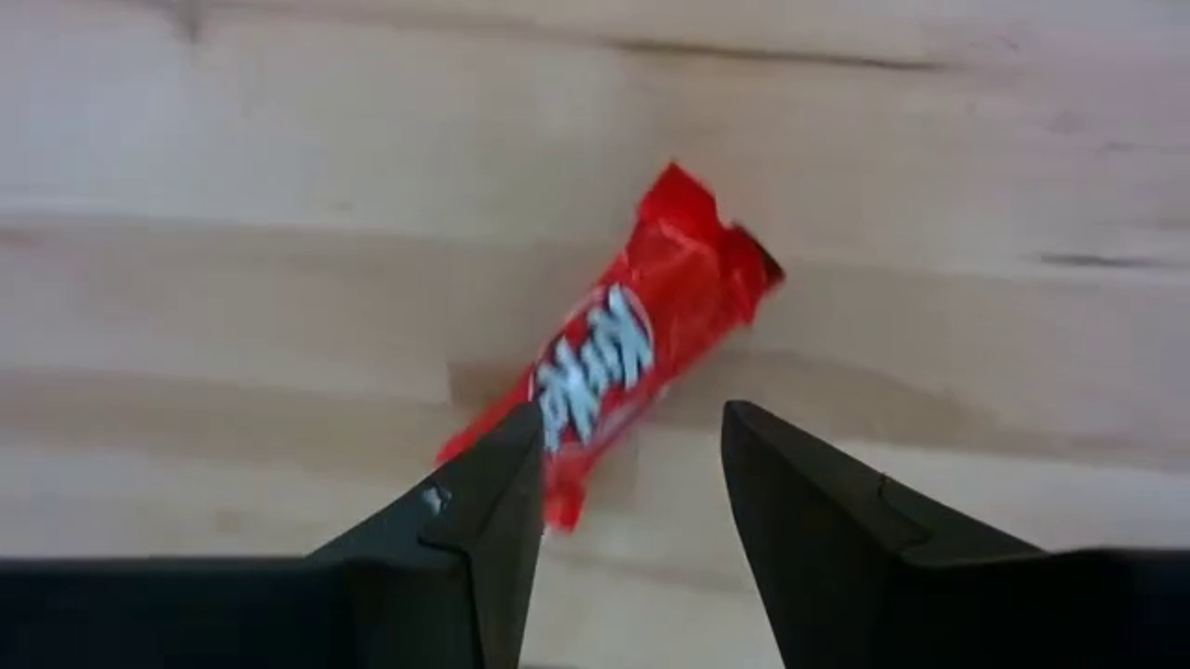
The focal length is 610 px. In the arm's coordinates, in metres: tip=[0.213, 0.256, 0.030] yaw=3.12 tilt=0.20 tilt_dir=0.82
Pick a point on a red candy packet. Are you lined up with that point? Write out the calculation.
Red candy packet: pixel (614, 363)
Where the gripper would land: (657, 364)
Gap right in the picture: about -0.009 m
Gap up in the picture: about 0.001 m
Picture right, in the arm's axes = (cos(yaw), sin(yaw)) = (cos(3.12), sin(3.12)) = (-1.000, 0.022)
Picture up, in the arm's axes = (-sin(yaw), cos(yaw)) = (-0.022, -1.000)
Move = gap right * picture right + gap up * picture up = -0.009 * (-1.000, 0.022) + 0.001 * (-0.022, -1.000) = (0.009, -0.001) m
Goal = tip + move = (0.213, 0.256) + (0.009, -0.001) = (0.222, 0.255) m
Length of the move = sqrt(0.009^2 + (-0.001)^2) = 0.009 m
Lined up (within 0.02 m)? 0.009 < 0.02, so yes
